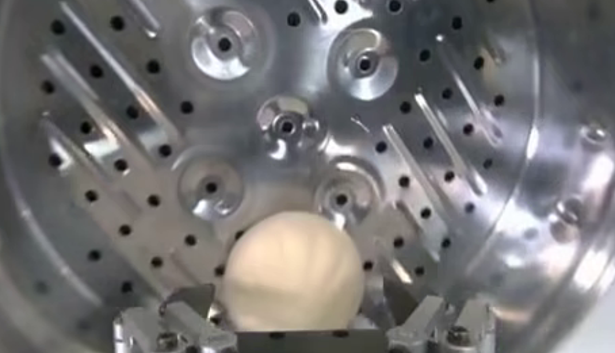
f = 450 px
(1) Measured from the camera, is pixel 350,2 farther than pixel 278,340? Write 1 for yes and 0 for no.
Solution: 1
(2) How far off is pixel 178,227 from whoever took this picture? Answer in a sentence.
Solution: It's about 22.9 cm away.
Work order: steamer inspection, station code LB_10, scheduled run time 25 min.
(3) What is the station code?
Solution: LB_10
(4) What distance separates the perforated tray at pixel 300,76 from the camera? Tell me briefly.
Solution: Depth: 22.2 cm.
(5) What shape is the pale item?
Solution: Rounded, like a ball or dome
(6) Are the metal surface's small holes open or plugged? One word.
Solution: Open
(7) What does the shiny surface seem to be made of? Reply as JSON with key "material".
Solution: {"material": "metal"}
